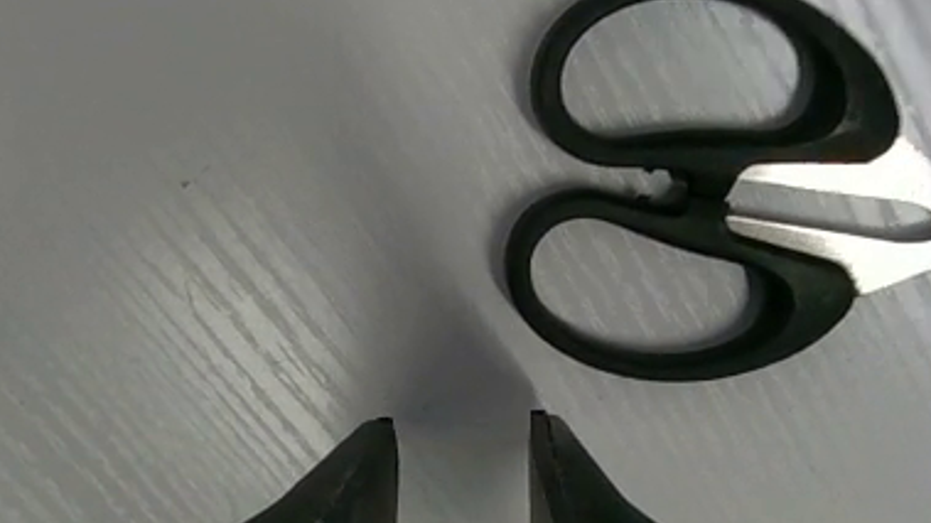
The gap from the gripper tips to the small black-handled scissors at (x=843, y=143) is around 7.0 centimeters.
